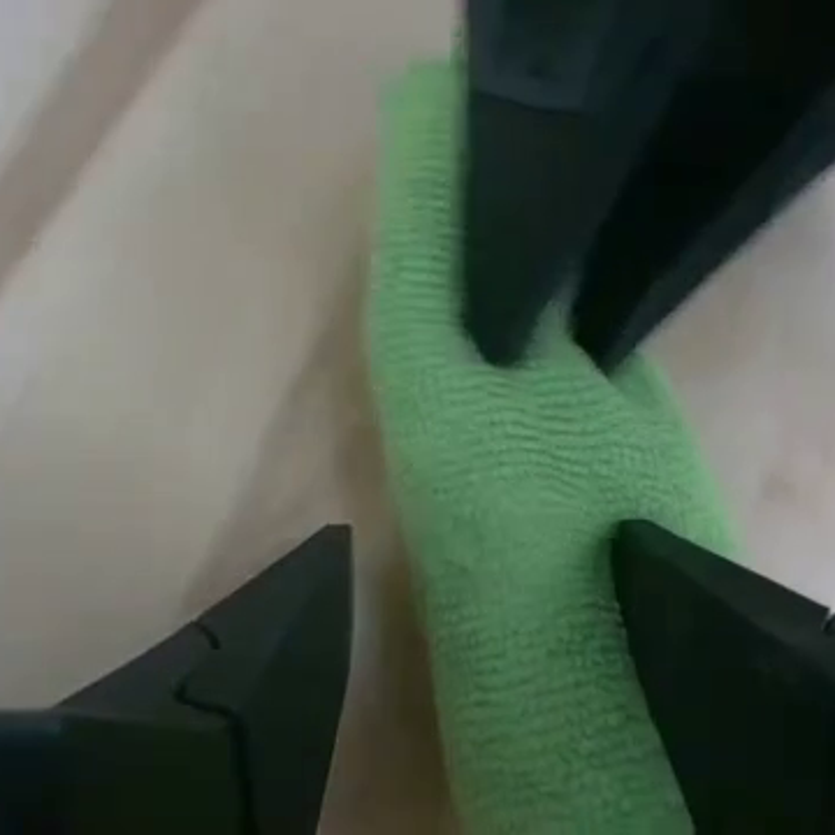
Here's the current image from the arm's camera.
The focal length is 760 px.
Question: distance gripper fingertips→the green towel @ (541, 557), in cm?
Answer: Around 0.8 cm.

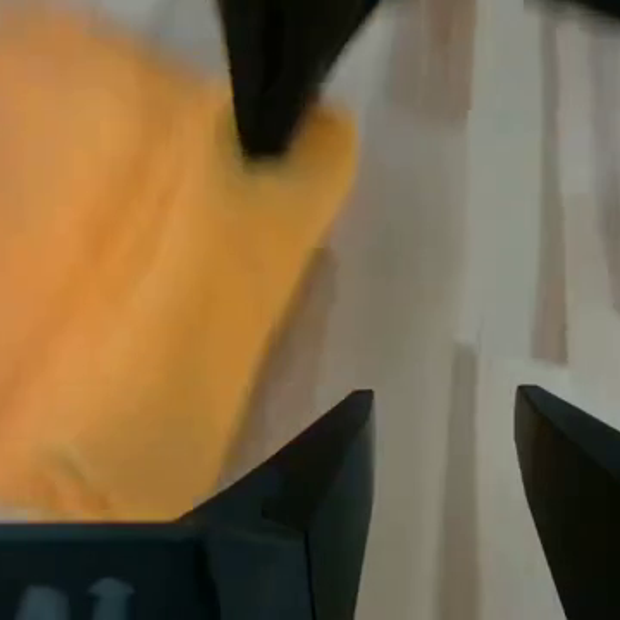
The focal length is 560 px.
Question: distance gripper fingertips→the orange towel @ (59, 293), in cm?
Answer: Around 12.4 cm.

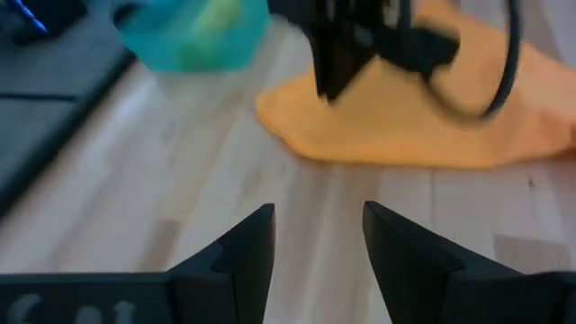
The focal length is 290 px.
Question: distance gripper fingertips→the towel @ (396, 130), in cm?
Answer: Around 19.5 cm.

